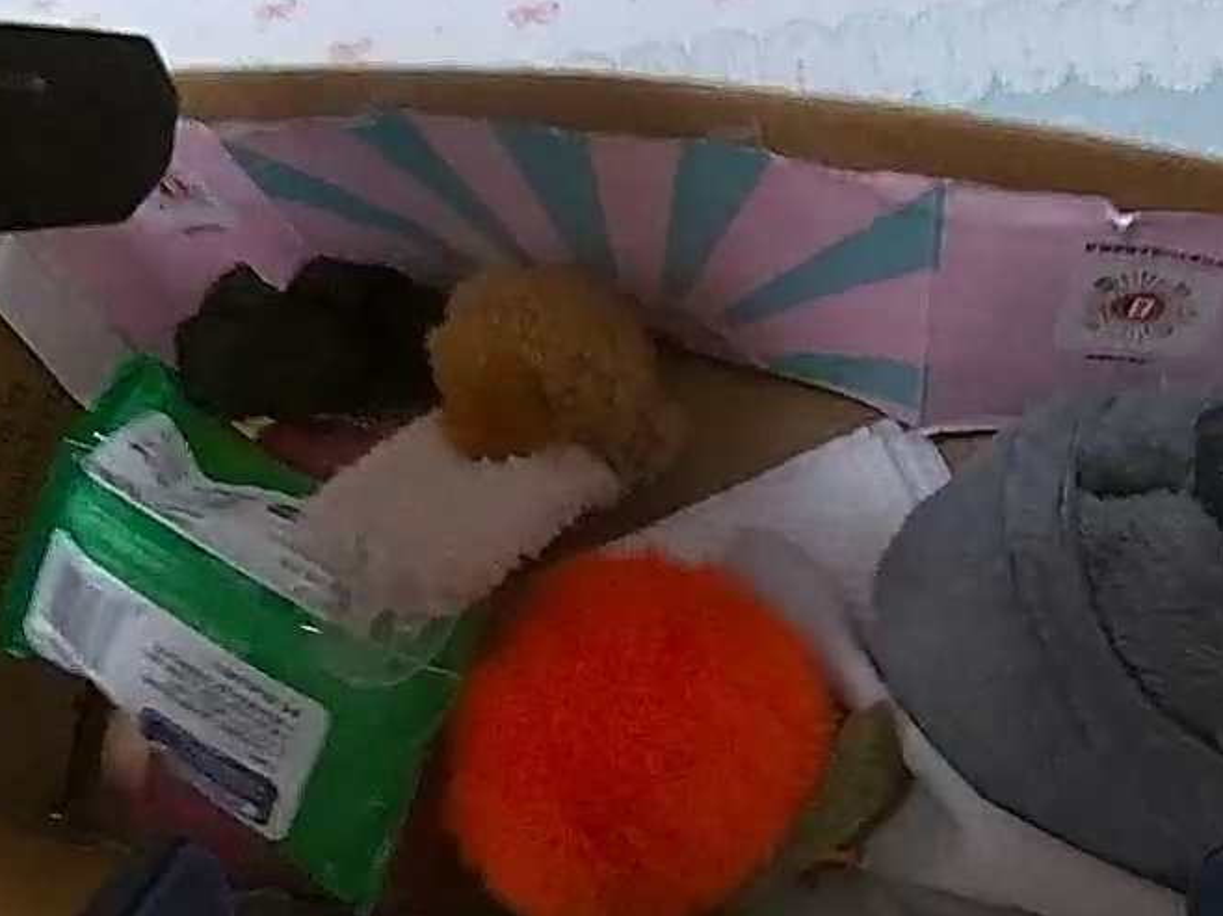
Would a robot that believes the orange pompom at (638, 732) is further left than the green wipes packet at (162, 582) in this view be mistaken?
yes

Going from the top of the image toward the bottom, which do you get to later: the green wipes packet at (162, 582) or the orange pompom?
the orange pompom

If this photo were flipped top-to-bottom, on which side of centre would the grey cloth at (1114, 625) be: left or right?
right

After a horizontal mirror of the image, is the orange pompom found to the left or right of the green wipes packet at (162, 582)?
left

